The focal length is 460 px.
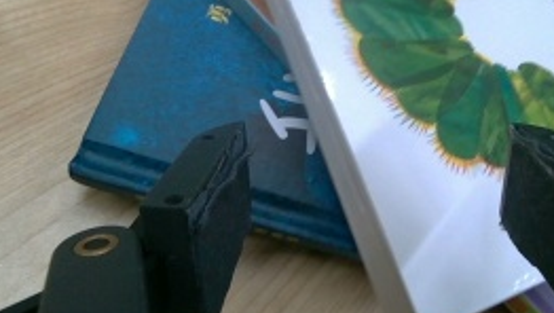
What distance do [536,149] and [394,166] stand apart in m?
0.05

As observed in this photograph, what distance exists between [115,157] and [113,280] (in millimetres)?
74

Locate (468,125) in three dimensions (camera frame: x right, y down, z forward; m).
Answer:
(0.059, -0.009, 0.134)

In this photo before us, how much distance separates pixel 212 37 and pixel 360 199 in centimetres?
7.4

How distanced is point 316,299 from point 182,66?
0.276 feet

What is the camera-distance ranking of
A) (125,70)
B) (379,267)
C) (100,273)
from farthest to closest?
1. (125,70)
2. (379,267)
3. (100,273)

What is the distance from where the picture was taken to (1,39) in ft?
0.52

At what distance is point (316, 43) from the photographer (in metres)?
0.14

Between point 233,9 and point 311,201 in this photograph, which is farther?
point 233,9

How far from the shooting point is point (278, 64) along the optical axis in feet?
0.51

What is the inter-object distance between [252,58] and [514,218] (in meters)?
0.10

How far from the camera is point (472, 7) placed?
15.8cm

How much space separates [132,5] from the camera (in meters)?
0.17

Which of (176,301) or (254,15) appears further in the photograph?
(254,15)

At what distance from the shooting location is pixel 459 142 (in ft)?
0.43

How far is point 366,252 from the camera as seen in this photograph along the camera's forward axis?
0.407 ft

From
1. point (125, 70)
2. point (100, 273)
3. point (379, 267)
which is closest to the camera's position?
point (100, 273)

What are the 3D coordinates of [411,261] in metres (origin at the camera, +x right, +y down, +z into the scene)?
(0.035, 0.027, 0.115)

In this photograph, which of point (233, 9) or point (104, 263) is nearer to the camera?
point (104, 263)

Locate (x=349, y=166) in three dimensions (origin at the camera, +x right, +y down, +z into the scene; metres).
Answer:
(0.020, 0.003, 0.125)

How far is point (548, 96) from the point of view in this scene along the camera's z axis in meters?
0.15

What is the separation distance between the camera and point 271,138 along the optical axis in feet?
0.47
